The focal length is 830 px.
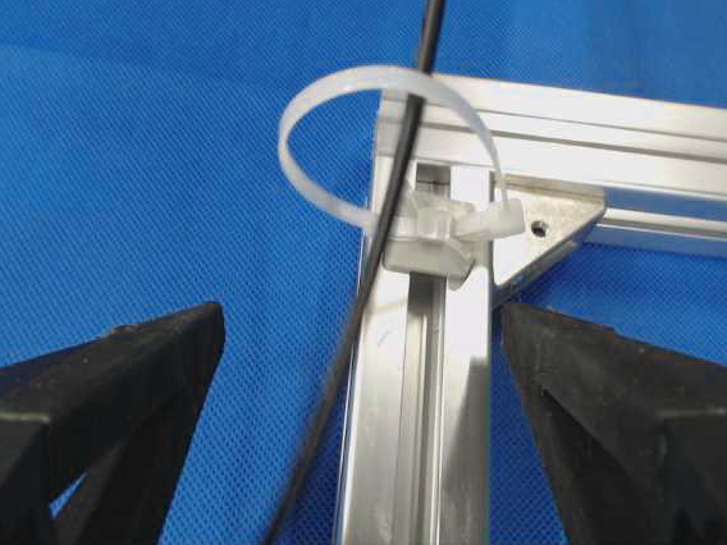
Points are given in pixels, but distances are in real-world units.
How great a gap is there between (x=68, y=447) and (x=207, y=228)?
12.8 cm

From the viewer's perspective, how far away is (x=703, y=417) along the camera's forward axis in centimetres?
9.0

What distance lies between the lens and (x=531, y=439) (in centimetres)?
19.7

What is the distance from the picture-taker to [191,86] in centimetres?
23.8

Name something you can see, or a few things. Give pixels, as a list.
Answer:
- wire (431, 21)

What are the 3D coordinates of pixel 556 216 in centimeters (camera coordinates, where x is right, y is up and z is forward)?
(4.6, 1.3, 19.9)

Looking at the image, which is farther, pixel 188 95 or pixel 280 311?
pixel 188 95

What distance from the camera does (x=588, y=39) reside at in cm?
26.0

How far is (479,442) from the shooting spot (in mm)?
165

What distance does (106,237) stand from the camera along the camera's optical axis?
0.21 m

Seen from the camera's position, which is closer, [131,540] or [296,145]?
[131,540]

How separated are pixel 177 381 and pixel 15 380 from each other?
2.8 centimetres

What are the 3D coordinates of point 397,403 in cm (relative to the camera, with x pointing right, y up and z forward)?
(0.7, -2.7, 16.8)

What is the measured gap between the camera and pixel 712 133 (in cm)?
20.8

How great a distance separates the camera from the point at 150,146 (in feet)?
0.74

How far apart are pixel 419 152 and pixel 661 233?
68 mm

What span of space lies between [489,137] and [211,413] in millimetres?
91

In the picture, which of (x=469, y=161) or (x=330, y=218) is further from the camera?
(x=330, y=218)
